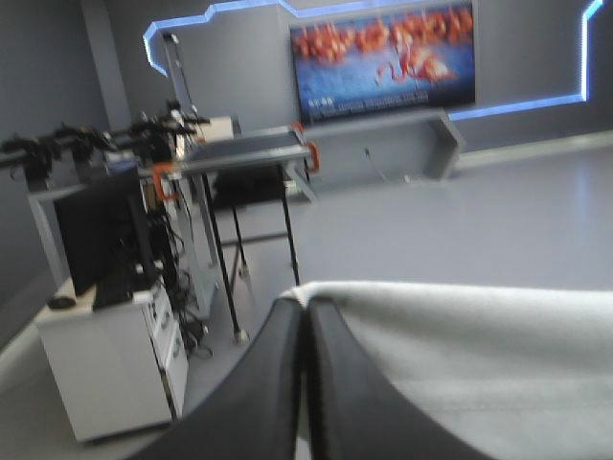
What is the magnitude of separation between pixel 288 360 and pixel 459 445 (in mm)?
34

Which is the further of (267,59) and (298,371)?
(267,59)

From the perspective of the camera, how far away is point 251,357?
8.7cm

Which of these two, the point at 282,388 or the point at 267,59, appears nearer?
the point at 282,388

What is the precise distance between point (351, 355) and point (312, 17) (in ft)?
13.119

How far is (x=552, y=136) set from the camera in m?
4.533

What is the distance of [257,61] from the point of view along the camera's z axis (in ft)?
12.662

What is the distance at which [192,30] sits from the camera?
12.327 feet

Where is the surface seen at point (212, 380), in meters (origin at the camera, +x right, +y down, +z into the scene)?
(-0.401, 0.774, 2.110)

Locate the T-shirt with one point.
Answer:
(469, 355)

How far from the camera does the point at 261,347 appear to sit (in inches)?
3.56

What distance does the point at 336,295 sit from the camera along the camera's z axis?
13.4 centimetres

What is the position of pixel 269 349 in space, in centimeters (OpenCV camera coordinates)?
(-0.6, 2.7, 8.9)

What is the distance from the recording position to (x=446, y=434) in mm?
64

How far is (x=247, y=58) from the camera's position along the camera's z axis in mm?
3847

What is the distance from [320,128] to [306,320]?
4.018 m

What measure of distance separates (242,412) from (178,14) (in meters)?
4.141
